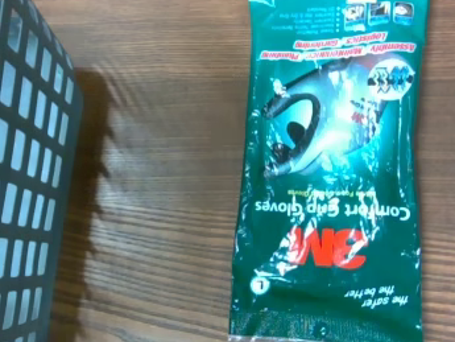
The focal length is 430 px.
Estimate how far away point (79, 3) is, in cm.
43.6
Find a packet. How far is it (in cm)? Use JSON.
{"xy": [329, 239], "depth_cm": 33.2}
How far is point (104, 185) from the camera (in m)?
0.403
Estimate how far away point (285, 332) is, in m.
0.332
